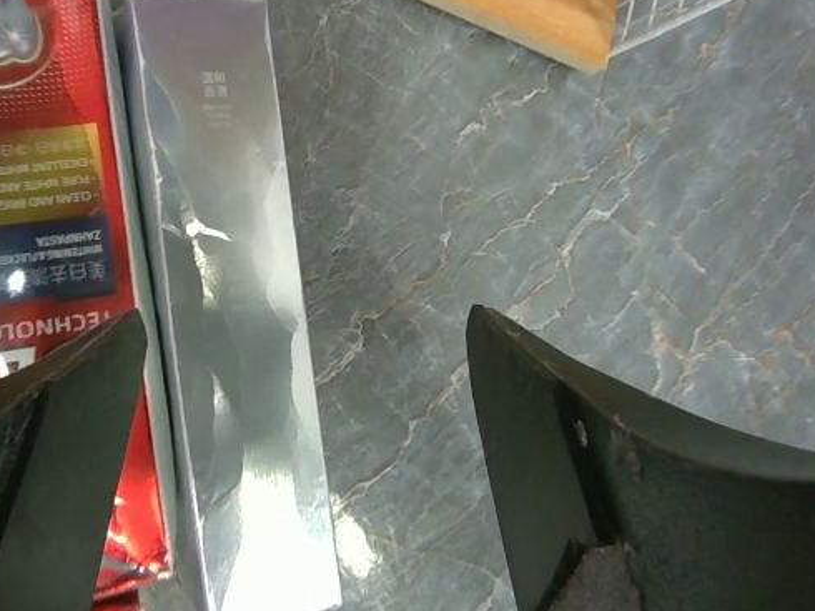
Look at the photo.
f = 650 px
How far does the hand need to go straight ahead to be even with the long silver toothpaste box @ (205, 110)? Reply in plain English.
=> 5.5 centimeters ahead.
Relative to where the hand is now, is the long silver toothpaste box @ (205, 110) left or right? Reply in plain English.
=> Left, judging by the image.
